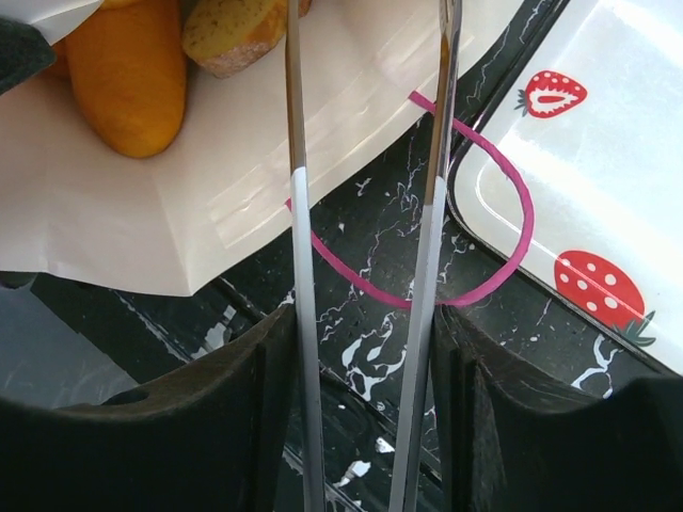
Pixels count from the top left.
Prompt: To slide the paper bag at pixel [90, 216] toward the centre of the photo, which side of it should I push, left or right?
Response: left

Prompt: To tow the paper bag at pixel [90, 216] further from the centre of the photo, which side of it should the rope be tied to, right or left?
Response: left

